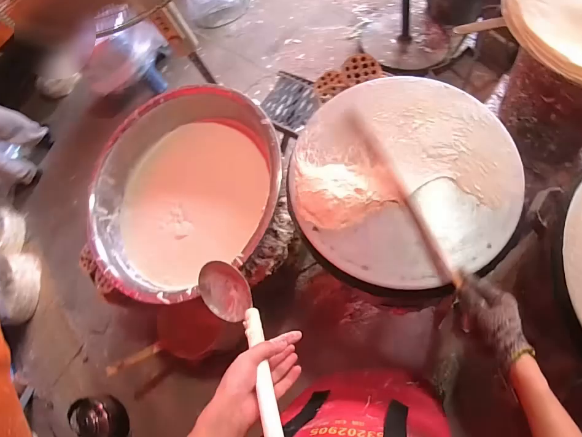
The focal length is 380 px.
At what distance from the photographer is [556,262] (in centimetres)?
48.5

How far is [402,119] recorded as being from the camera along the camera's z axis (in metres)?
0.60

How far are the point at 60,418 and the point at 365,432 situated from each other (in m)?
1.76

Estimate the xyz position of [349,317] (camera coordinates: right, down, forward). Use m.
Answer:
(0.207, 0.350, 1.302)

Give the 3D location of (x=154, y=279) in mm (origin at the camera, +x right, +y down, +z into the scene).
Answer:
(-335, 136, 870)

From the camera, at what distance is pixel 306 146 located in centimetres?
63.0

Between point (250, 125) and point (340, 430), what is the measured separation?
0.66m

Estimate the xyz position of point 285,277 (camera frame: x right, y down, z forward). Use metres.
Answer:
(-0.021, 0.218, 1.392)

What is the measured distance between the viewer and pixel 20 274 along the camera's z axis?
1561mm

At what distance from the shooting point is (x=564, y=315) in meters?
0.47

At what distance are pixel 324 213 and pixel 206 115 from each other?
1.584 ft

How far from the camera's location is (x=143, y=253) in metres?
0.92

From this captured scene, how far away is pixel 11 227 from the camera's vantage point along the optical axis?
1675 millimetres

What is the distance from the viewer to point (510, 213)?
0.51 meters

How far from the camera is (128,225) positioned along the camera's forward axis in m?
0.97
